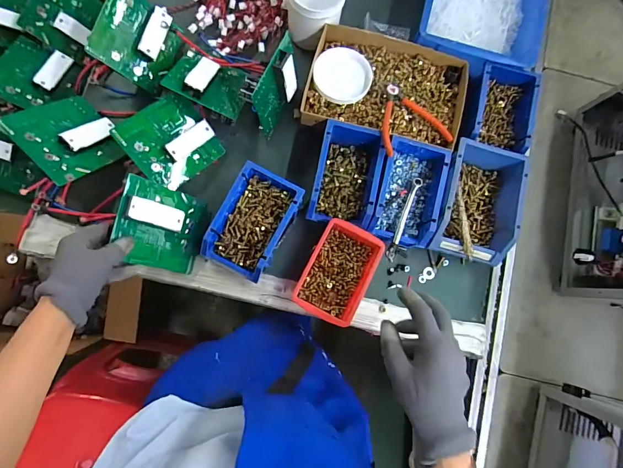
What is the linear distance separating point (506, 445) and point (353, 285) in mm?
381

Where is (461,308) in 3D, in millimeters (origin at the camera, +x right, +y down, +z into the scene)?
(254, 126, 589)

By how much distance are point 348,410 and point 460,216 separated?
1.147ft

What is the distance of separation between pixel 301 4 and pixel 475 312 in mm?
596

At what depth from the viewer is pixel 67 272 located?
38.8 centimetres

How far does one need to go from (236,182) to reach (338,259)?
0.669 ft

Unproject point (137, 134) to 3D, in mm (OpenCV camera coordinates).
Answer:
(-262, -150, 523)

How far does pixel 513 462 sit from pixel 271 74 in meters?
0.739

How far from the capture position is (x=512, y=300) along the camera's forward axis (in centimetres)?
62.8

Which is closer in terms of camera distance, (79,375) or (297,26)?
(297,26)

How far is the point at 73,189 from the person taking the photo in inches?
22.45

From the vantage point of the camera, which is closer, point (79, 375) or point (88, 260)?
point (88, 260)

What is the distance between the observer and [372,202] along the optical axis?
54.1 centimetres

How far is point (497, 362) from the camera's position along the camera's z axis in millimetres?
610

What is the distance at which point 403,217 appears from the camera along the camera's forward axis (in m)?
0.584

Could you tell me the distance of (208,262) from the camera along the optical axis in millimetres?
576

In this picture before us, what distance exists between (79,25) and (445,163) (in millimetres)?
688

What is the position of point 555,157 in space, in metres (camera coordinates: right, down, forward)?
(0.485, -0.153, 0.692)

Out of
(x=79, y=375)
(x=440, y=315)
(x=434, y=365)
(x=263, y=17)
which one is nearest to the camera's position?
(x=434, y=365)

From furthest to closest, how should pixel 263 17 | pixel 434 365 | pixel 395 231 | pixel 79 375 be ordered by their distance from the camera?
1. pixel 79 375
2. pixel 263 17
3. pixel 395 231
4. pixel 434 365

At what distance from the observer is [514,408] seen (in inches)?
23.52

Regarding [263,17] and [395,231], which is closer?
[395,231]

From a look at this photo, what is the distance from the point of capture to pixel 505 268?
0.637m
